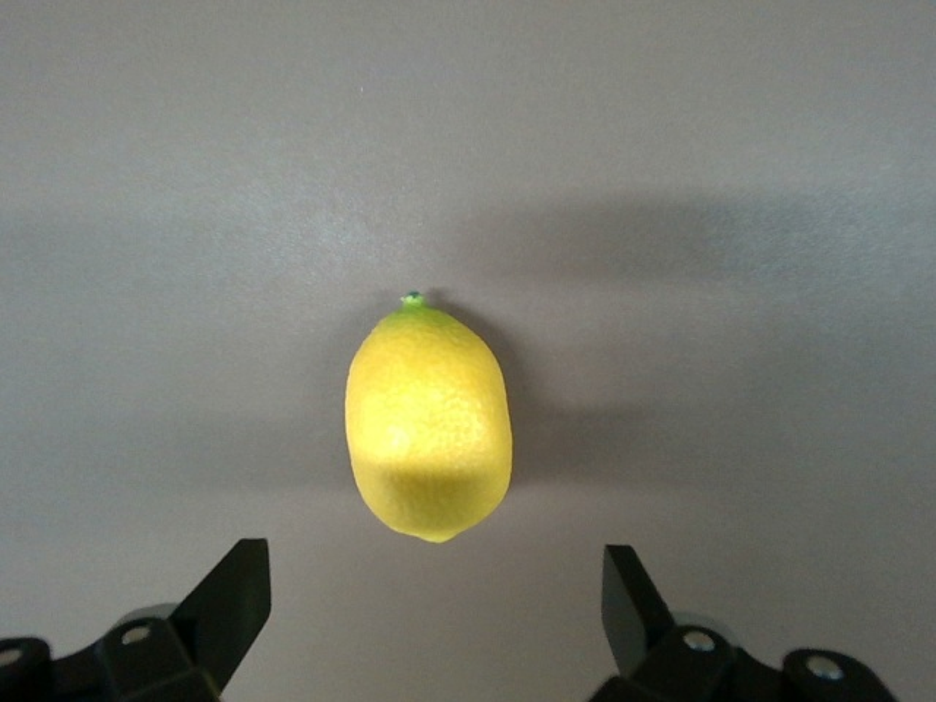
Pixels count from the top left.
Is the gripper's aim off the yellow lemon at <427, 420> by no more than 20 millimetres?
[A] No
[B] Yes
A
If the hand keeps moving straight where it points, how far until the fingertips are level with the yellow lemon at <427, 420>, in mm?
23 millimetres
